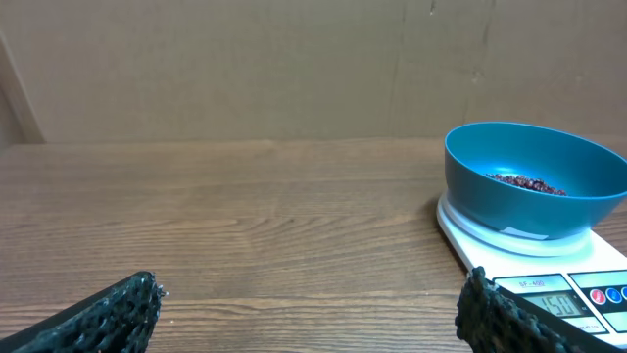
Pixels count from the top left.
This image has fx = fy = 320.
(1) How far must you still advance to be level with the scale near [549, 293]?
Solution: Approx. 13.2 cm
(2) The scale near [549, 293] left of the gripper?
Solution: No
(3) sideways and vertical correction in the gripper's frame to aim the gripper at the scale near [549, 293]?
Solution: Right 20.5 cm, down 14.0 cm
